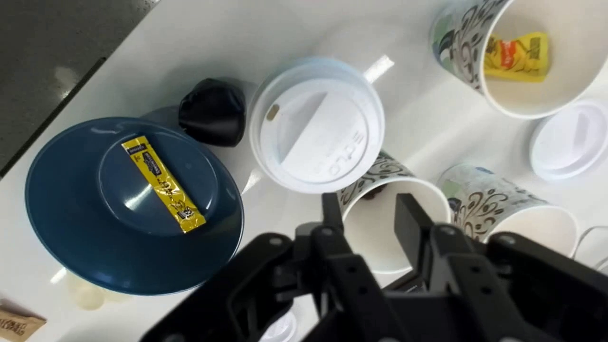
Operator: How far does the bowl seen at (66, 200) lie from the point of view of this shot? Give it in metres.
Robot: 0.308
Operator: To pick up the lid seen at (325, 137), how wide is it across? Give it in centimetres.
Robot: 8.5
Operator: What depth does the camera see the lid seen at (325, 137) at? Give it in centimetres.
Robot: 21.7
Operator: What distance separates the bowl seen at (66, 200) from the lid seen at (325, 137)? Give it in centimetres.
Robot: 24.6
